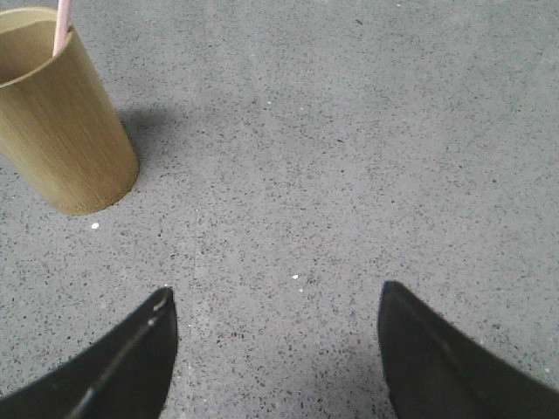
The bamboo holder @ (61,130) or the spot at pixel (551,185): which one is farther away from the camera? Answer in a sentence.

In this photo, of the bamboo holder @ (61,130) and the spot at pixel (551,185), the more distant one is the spot at pixel (551,185).

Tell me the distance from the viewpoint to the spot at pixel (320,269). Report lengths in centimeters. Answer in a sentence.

The range from the camera to the spot at pixel (320,269) is 30.5 centimeters.

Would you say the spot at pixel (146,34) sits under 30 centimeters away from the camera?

no

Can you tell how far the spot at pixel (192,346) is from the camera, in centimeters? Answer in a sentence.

Looking through the camera, the spot at pixel (192,346) is about 27.9 centimeters away.

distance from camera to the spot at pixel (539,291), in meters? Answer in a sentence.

Measured from the camera, the spot at pixel (539,291) is 0.288 meters away.

